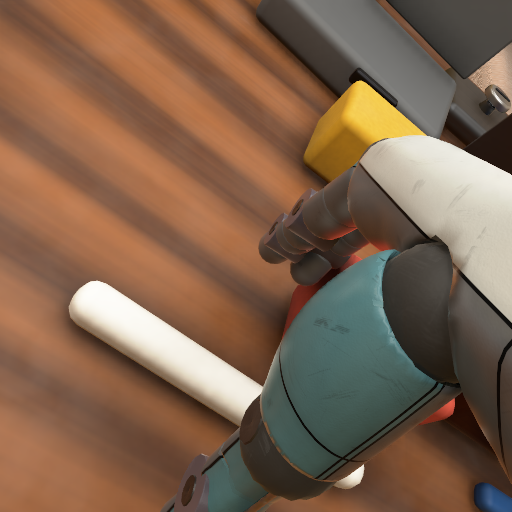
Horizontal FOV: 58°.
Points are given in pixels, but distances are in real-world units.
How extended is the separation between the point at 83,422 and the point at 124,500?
3.8 centimetres

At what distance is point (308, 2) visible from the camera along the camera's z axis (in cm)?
42.9

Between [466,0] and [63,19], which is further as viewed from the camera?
[466,0]

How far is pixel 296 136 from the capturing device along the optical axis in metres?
0.40

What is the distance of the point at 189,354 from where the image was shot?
224 mm

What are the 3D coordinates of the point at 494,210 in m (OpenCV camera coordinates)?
(0.046, -0.009, 0.089)

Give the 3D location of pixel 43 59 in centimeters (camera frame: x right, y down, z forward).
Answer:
(-13.3, -12.3, 28.9)

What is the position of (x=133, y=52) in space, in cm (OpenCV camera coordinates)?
(-8.9, -14.9, 33.6)

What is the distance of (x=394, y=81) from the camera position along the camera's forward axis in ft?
1.48

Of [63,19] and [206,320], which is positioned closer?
[206,320]

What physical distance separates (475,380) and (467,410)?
9.86 inches

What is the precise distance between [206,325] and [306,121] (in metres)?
0.23

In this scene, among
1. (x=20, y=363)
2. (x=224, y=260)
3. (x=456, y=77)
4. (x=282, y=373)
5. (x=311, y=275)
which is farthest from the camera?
(x=456, y=77)

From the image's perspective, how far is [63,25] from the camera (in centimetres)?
31.1

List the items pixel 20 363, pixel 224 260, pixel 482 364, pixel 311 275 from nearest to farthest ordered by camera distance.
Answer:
pixel 482 364, pixel 20 363, pixel 311 275, pixel 224 260

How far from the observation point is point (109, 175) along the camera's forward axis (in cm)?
27.5

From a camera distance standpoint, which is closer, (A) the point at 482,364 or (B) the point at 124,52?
(A) the point at 482,364

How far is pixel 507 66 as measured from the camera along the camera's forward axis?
1.25 meters

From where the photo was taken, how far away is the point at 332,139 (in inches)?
13.94

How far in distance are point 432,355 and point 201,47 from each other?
360 millimetres

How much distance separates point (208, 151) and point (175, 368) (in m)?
0.17

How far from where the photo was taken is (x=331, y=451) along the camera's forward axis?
0.11 metres

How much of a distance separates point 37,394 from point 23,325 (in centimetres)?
3.2
